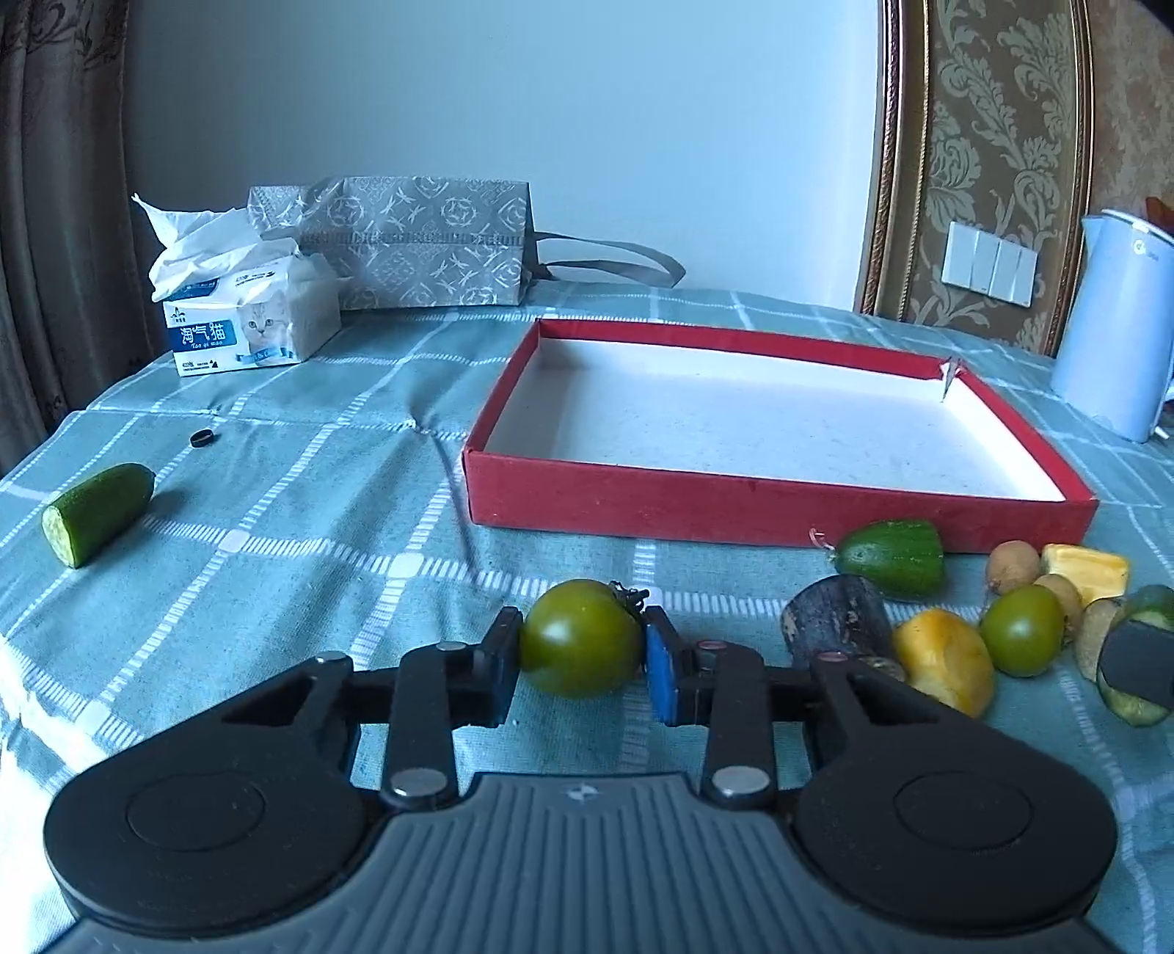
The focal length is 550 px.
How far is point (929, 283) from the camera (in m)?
0.61
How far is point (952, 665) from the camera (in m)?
0.13
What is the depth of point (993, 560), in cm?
19.1
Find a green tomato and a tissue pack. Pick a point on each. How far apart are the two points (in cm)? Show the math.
Green tomato: pixel (580, 643), depth ~ 12.7 cm
Tissue pack: pixel (266, 316), depth ~ 35.1 cm
Gap in the image plane ~ 29.0 cm
Depth gap = 35.1 - 12.7 = 22.4 cm
Distance = sqrt(gap in the image plane**2 + depth gap**2) = sqrt(29.0**2 + 22.4**2) = 36.6 cm
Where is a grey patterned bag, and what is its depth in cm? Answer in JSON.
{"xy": [401, 240], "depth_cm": 45.3}
